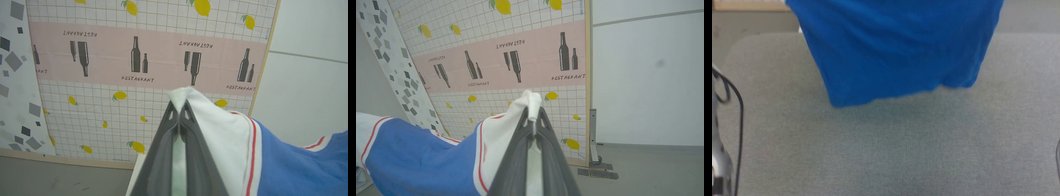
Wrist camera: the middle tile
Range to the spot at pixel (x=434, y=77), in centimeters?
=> 101.5 cm
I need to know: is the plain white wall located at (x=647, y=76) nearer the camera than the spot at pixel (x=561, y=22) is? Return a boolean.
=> False
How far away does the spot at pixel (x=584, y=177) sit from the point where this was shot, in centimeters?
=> 86.0 cm
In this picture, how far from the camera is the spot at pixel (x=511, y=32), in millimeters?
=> 711 mm
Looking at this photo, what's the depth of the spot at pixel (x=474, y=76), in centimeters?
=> 90.1 cm
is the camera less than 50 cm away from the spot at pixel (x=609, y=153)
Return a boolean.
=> False
